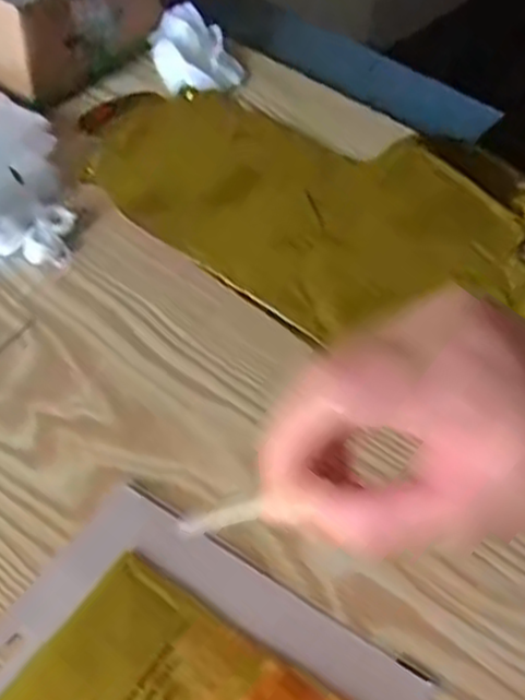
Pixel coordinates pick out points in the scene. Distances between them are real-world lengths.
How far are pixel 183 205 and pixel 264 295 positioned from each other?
86 millimetres

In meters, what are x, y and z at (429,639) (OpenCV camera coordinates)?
(0.071, 0.122, 0.322)

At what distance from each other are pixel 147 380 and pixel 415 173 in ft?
0.699

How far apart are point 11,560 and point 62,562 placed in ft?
0.078

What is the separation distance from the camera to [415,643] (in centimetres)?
32.0

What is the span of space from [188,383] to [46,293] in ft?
0.340

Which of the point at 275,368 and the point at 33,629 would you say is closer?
the point at 33,629

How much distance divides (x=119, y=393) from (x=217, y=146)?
0.192 meters

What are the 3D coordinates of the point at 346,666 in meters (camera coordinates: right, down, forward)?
(0.035, 0.131, 0.311)

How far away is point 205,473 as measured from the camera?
37.0 centimetres

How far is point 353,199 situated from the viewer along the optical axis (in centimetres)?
48.1

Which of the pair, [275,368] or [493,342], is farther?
[275,368]

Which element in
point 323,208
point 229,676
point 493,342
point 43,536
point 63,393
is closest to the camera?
point 493,342

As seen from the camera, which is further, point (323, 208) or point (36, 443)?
point (323, 208)

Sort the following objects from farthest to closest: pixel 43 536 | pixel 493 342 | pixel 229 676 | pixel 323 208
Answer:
pixel 323 208 > pixel 43 536 > pixel 229 676 > pixel 493 342

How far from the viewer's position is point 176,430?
0.389 metres

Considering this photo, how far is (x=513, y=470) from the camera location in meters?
0.215

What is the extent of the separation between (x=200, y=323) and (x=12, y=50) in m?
0.233

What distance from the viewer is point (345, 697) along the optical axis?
0.303 m

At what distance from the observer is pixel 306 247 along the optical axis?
0.464 meters

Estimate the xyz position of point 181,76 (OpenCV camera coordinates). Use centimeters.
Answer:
(-5.7, -18.4, 56.3)

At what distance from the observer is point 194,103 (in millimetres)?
542

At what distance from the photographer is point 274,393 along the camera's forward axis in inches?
15.84
